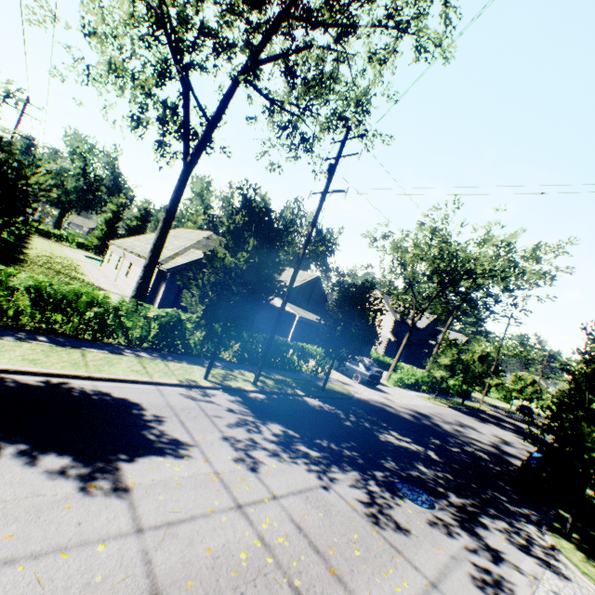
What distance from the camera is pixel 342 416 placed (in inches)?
525

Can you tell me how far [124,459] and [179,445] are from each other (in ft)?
4.20

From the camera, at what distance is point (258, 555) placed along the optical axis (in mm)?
4656

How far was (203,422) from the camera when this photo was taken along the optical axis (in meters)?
8.19

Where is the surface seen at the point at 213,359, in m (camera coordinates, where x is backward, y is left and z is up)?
(-11.28, 3.19, -2.34)

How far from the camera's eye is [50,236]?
52969 mm

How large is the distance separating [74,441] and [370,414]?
12972 millimetres

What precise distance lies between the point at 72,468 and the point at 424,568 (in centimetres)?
668

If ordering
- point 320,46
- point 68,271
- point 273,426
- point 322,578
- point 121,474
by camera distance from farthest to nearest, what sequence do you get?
point 68,271, point 320,46, point 273,426, point 121,474, point 322,578

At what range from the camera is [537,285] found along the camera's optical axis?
3822 cm

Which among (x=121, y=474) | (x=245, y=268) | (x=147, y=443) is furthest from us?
(x=245, y=268)

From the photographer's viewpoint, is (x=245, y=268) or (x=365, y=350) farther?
(x=365, y=350)

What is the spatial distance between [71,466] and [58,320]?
7.95 meters

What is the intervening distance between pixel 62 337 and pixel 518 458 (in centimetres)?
2364

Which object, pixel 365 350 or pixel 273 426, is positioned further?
pixel 365 350

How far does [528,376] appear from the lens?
5497 cm

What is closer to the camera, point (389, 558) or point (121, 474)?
point (121, 474)

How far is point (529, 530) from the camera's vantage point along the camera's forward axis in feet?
29.0

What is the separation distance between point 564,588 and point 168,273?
2270 centimetres

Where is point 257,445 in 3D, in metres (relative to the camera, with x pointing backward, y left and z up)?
(-8.02, 1.06, -4.00)

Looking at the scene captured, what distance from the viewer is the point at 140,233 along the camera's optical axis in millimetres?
59594

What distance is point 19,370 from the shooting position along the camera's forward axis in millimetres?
7281

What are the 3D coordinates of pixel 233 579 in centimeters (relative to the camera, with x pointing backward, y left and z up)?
(-412, 88, -391)
